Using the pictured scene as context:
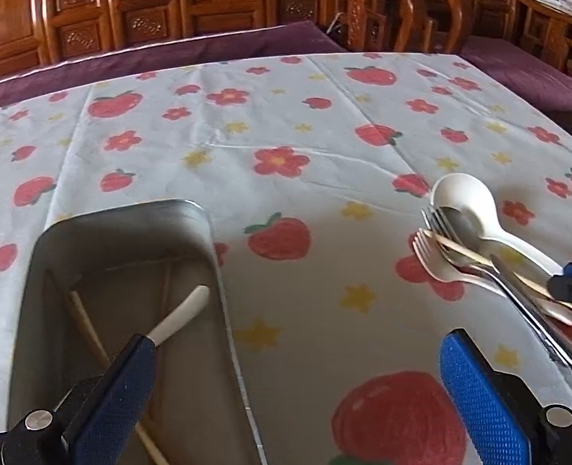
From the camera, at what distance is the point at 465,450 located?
0.187m

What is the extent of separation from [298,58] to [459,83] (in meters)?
0.271

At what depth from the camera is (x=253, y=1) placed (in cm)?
110.0

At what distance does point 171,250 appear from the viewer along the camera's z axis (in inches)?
11.08

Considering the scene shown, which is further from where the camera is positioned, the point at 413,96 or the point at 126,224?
the point at 413,96

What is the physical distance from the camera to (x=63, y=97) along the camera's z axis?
0.530 metres

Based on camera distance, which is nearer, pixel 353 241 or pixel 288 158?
pixel 353 241

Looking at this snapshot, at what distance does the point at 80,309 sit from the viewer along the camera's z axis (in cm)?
25.1

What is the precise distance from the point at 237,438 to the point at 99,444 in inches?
5.53

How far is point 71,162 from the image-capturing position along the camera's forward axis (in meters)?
0.394

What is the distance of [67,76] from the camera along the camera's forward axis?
0.898m

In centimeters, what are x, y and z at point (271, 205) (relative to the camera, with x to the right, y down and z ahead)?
(-1.2, -2.3, 34.1)

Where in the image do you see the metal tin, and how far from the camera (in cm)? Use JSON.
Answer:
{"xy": [209, 393], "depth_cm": 21.7}

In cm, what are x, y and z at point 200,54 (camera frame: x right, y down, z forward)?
(-22.8, -46.5, 95.5)

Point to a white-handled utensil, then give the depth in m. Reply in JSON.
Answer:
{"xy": [184, 314], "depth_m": 0.242}

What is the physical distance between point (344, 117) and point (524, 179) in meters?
0.227

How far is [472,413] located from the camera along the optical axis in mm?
88

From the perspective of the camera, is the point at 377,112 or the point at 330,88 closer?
the point at 377,112

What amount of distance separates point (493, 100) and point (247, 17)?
0.874m
